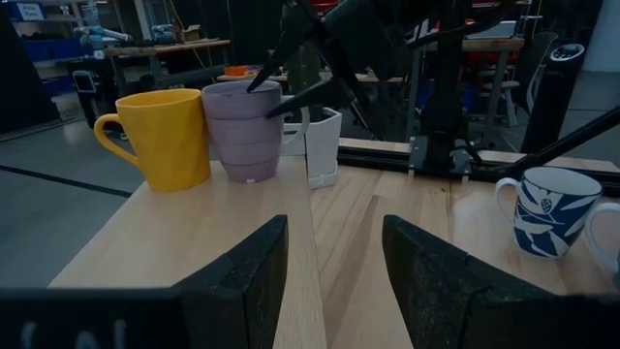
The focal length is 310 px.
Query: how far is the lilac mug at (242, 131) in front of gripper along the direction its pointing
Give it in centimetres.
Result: 22.0
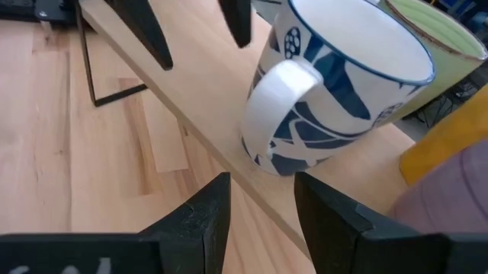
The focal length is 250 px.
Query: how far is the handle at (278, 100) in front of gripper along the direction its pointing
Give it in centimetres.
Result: 1.4
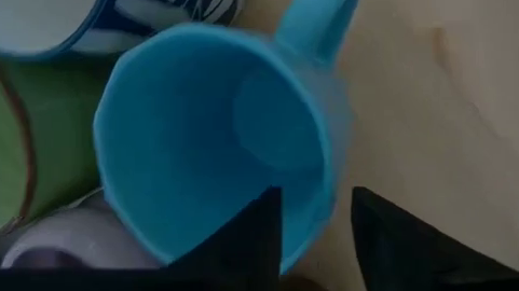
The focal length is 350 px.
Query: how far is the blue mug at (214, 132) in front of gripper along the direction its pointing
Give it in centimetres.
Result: 6.4
